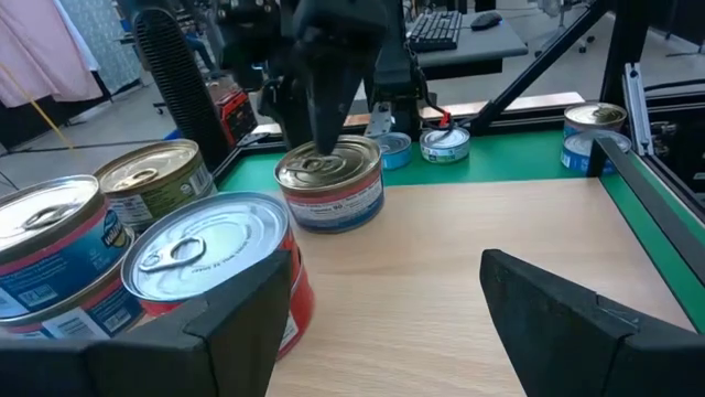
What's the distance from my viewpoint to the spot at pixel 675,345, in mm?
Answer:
About 51 millimeters.
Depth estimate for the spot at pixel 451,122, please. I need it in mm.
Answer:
About 665 millimeters.
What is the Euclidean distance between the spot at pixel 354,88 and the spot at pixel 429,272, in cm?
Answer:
About 24 centimeters.
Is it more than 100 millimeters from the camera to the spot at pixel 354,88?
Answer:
Yes.
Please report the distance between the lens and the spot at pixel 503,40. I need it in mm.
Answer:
About 969 millimeters.
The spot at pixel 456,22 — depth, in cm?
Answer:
About 112 centimeters.
